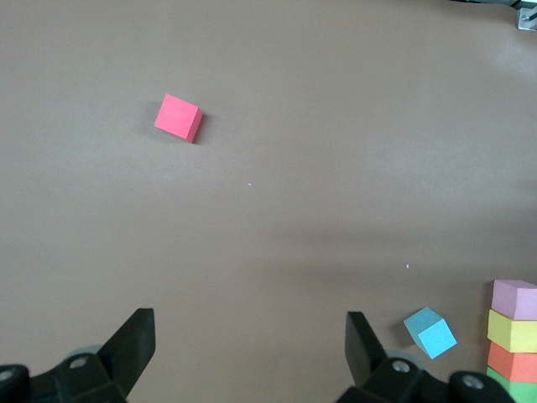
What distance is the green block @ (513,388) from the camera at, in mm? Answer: Roughly 641 millimeters
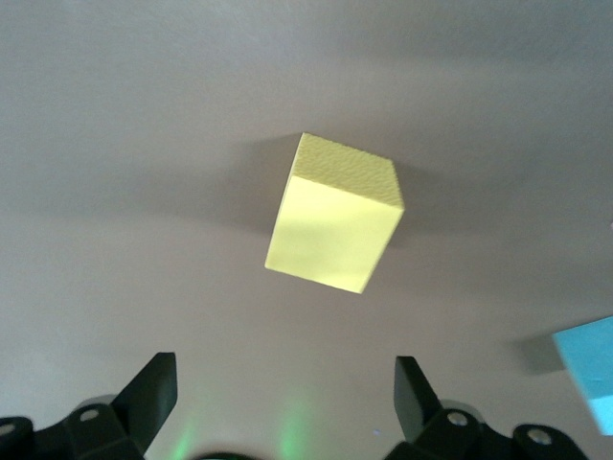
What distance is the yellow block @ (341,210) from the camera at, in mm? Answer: Roughly 192 millimeters
